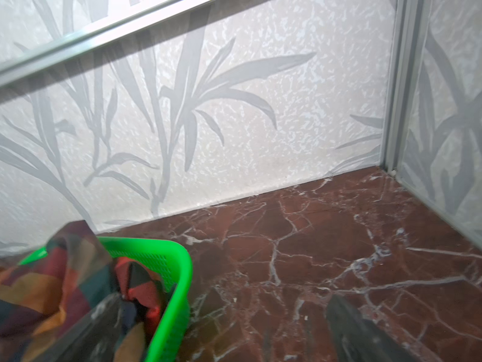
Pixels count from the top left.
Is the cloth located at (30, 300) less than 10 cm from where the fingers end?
no
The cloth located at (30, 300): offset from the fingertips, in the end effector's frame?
left: 21.6 cm, down: 12.8 cm, forward: 9.6 cm
